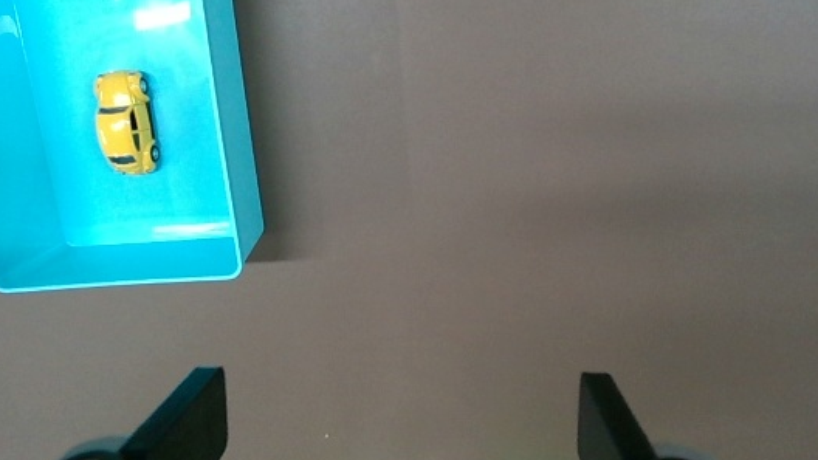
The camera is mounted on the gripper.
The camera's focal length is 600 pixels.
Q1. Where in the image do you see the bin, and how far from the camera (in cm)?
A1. x=234, y=112, 57.2 cm

